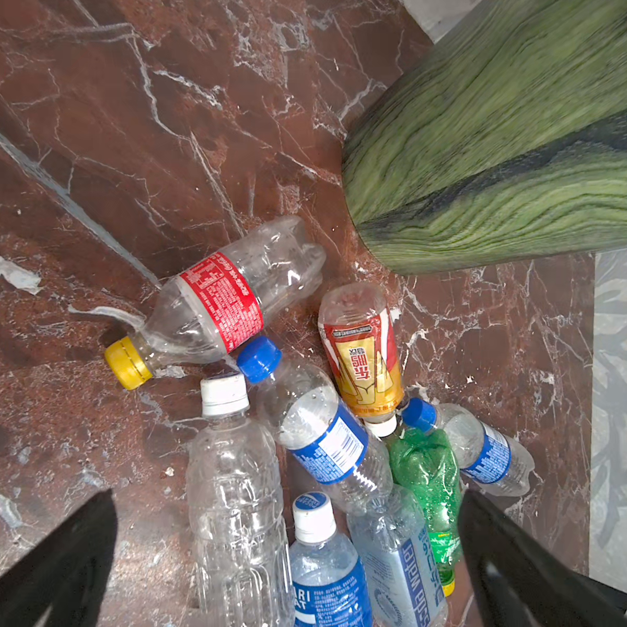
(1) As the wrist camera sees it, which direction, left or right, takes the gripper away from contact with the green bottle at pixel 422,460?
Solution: left
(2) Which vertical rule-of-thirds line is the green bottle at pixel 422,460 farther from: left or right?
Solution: left
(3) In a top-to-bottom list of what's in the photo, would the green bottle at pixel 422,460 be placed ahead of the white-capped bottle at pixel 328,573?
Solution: yes
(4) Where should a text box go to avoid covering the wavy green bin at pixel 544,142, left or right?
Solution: left
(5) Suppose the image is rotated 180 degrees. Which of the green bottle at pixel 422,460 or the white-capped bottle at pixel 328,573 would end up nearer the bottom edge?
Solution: the green bottle
